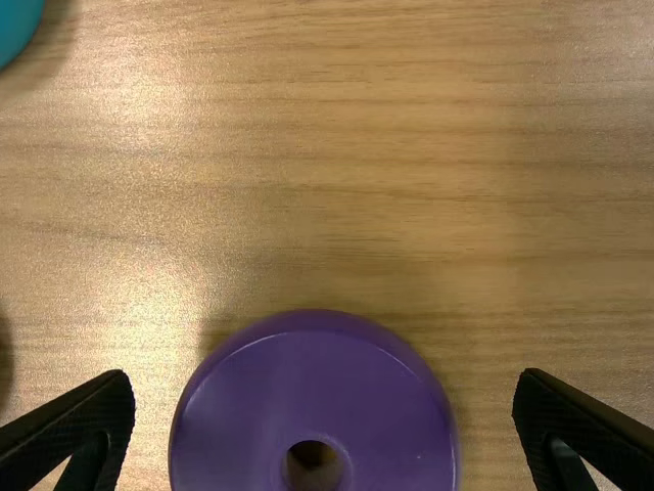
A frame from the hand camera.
(1) From the viewpoint of this shot, is point (348,50) under 250mm away? True or false?
Solution: True
(2) Measure point (417,399) to point (172,387), straight line. Report lengths in millimetres.
Solution: Somewhere around 74mm.
(3) Estimate how far point (348,50) lies from point (589,93) in the physical scene. Report lengths in millimetres.
Solution: Around 72mm, point to point.
(4) the depth at point (417,403) (millimetres)?
Solution: Maybe 99mm.
(5) Work out how far point (172,387) is from the camera's viewpoint. Report lengths in millimetres.
Solution: Looks like 122mm.
(6) Next, the distance between point (101,232) and point (259,319). Report lengths in millimetres.
Solution: Best guess: 56mm.
(7) What distance is point (417,399) from the camera at (millimetres)?
Solution: Approximately 99mm.
